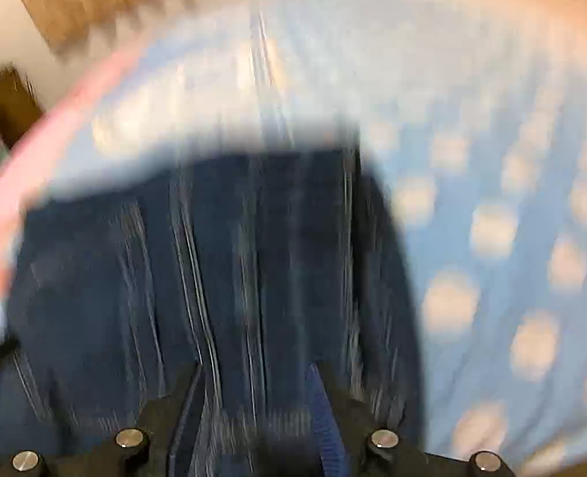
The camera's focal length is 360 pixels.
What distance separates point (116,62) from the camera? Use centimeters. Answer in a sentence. Along the camera's viewing axis, point (116,62) is 95 centimeters out.
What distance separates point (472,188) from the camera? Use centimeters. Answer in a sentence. Along the camera's viewing axis, point (472,188) is 22 centimeters out.
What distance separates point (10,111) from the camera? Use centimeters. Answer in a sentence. Along the camera's viewing axis, point (10,111) is 167 centimeters out.
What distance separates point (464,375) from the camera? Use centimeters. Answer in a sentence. Along the camera's viewing axis, point (464,375) is 16 centimeters out.
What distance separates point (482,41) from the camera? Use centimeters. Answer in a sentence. Along the camera's viewing axis, point (482,41) is 40 centimeters out.
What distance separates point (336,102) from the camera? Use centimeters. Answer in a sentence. Along the camera's viewing axis, point (336,102) is 35 centimeters out.
